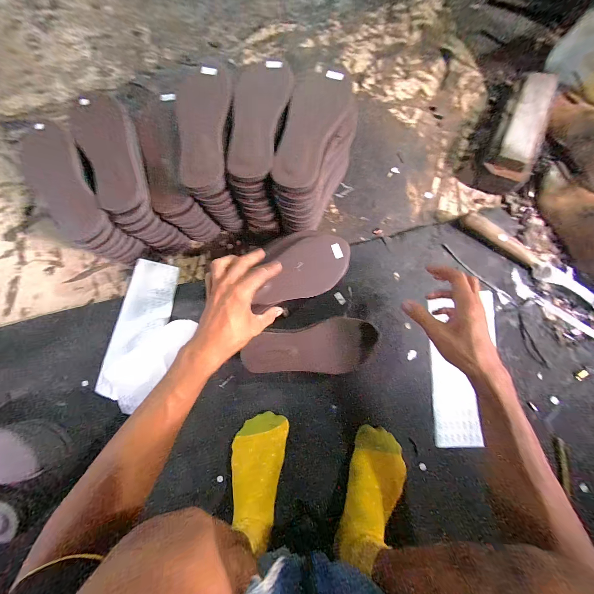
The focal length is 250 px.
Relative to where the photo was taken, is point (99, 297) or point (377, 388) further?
point (99, 297)

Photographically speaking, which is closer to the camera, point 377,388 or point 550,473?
point 550,473

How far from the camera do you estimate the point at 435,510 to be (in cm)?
44.7

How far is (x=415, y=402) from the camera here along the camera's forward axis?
0.490 meters

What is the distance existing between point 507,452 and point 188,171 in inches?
23.03

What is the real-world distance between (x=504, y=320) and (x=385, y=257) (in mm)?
256

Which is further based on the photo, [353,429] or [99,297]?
[99,297]

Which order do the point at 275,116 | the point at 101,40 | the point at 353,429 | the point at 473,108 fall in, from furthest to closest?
the point at 101,40 → the point at 473,108 → the point at 353,429 → the point at 275,116

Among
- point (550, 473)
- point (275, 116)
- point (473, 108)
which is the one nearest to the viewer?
point (550, 473)

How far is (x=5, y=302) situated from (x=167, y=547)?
0.709 metres

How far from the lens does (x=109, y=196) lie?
1.345ft

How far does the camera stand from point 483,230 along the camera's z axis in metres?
0.474

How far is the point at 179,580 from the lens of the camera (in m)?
0.141

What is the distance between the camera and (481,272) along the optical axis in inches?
19.31

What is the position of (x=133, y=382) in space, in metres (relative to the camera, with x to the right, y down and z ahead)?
(-0.331, 0.174, 0.511)

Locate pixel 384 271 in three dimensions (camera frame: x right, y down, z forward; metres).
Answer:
(0.176, -0.052, 0.506)

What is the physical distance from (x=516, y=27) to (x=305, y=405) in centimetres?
90.2

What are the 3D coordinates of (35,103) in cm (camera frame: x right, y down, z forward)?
(-62.6, -46.4, 60.3)

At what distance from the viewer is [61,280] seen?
558 millimetres

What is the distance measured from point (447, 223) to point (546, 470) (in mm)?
406

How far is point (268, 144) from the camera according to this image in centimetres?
39.8

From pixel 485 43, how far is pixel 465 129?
0.752 feet

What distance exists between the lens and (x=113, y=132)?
434 mm
